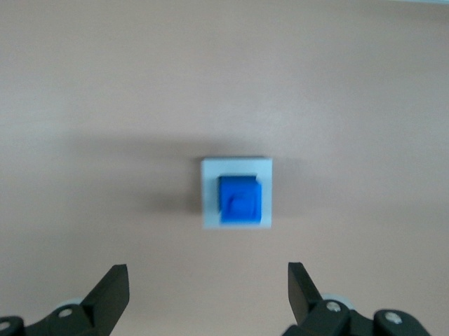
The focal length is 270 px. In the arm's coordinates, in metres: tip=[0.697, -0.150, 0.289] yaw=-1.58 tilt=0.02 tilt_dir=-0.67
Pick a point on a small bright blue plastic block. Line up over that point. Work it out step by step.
Small bright blue plastic block: at (240, 192)
Where the gripper would land: (218, 193)
Gap right in the picture ~ 0.027 m
Gap up in the picture ~ 0.003 m
Picture right, in the arm's axes = (cos(yaw), sin(yaw)) = (cos(-1.58), sin(-1.58)) = (-0.009, -1.000)
Picture up, in the arm's axes = (-sin(yaw), cos(yaw)) = (1.000, -0.009)
Move = gap right * picture right + gap up * picture up = 0.027 * (-0.009, -1.000) + 0.003 * (1.000, -0.009) = (0.003, -0.027) m
New position = tip + move = (0.697, -0.150) + (0.003, -0.027) = (0.700, -0.177) m
Length of the move = sqrt(0.003**2 + (-0.027)**2) = 0.027 m
Lined up before moving (within 0.02 m)? 0.027 >= 0.02, so no
